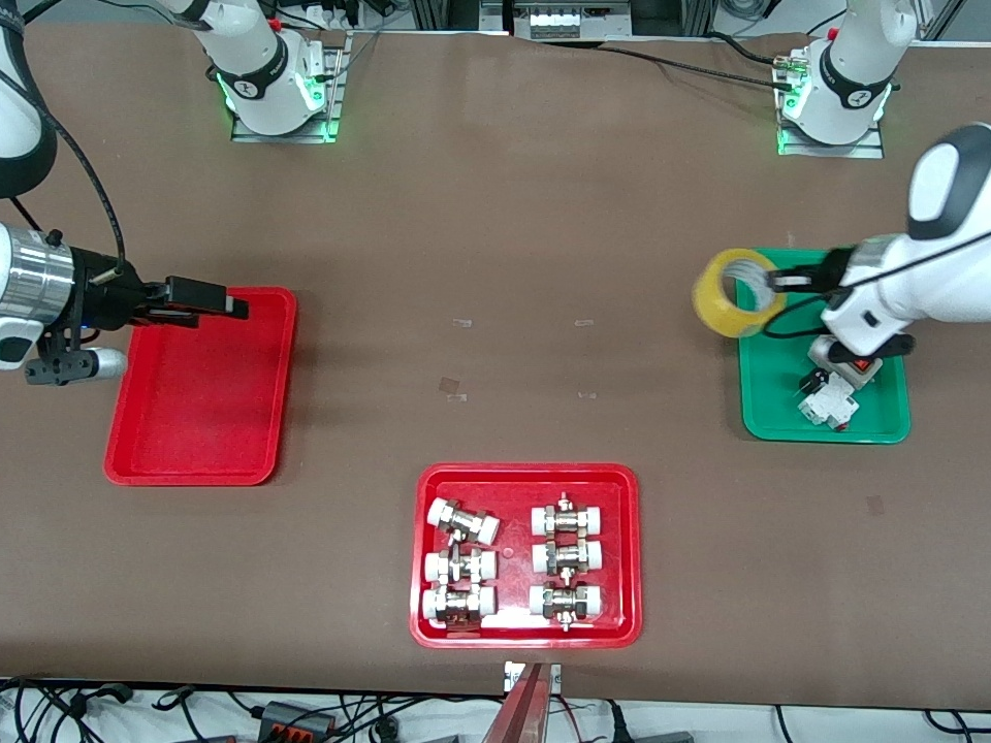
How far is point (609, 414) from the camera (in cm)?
109.5
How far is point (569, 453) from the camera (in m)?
1.075
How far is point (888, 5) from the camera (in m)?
0.979
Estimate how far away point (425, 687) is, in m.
0.965
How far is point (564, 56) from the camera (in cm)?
131.7
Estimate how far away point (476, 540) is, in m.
0.995
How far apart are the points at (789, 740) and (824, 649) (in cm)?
13.4
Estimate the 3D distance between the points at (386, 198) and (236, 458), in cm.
52.1
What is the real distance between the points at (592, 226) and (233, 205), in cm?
65.4
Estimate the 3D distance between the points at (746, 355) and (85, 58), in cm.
138.8
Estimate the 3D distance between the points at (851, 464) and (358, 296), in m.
0.861
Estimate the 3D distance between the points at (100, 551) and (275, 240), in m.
0.572
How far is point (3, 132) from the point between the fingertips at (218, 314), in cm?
31.1
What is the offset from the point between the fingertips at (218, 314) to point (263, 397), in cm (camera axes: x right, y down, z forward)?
-8.2, 10.9, 31.9
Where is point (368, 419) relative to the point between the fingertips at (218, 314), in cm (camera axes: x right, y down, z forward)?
8.9, 14.4, 31.5
